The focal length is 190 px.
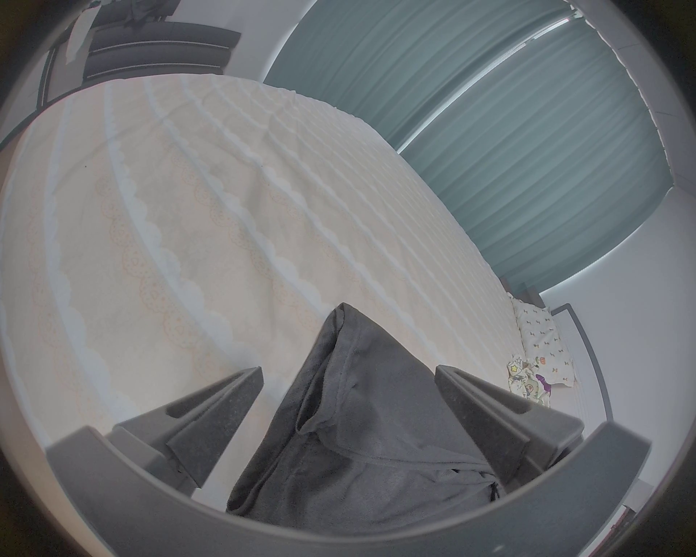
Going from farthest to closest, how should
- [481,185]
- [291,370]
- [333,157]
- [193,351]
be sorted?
1. [481,185]
2. [333,157]
3. [291,370]
4. [193,351]

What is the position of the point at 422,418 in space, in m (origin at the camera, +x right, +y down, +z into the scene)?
(0.075, 0.139, 0.153)

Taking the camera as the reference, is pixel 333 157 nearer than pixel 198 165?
No

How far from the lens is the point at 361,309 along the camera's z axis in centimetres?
19.1

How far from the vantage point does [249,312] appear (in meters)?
0.12

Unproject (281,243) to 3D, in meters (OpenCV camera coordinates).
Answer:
(-0.062, -0.033, 0.168)

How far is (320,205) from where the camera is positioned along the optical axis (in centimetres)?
23.5

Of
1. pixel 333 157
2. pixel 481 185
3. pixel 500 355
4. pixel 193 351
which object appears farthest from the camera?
pixel 481 185

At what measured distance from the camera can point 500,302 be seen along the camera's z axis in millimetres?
801

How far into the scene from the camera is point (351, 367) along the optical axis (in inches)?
5.52

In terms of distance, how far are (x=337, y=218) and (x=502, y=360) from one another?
624 millimetres

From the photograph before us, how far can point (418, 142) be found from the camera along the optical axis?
1.14 metres

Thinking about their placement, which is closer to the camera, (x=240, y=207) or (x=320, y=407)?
(x=320, y=407)

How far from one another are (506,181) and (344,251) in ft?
5.15

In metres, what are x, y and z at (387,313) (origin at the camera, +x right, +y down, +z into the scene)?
(0.047, 0.040, 0.214)

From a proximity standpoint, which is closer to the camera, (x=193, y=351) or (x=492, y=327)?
(x=193, y=351)

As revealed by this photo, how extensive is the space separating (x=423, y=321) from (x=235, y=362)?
0.24 metres

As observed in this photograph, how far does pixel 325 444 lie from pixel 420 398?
0.364 ft

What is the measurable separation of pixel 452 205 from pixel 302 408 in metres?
1.61

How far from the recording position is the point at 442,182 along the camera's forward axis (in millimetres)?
1238

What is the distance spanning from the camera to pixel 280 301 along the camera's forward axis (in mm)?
141

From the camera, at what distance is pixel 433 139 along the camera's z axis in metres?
1.09
